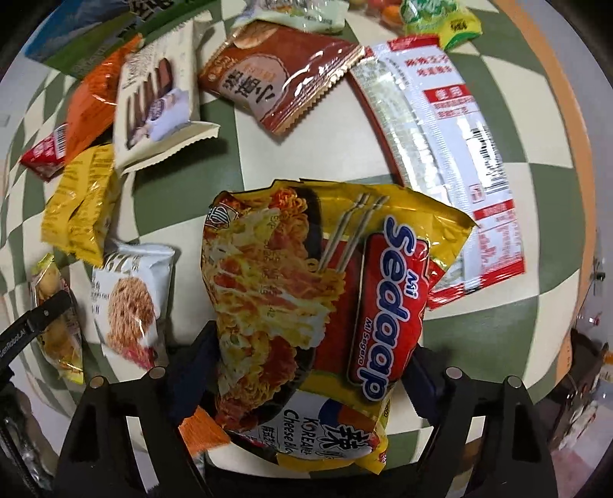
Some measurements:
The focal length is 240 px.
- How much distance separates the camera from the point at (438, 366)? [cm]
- approximately 6.7 cm
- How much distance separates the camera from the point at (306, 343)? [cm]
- approximately 7.6 cm
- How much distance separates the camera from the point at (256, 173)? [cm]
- approximately 10.6 cm
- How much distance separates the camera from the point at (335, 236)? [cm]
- approximately 7.5 cm
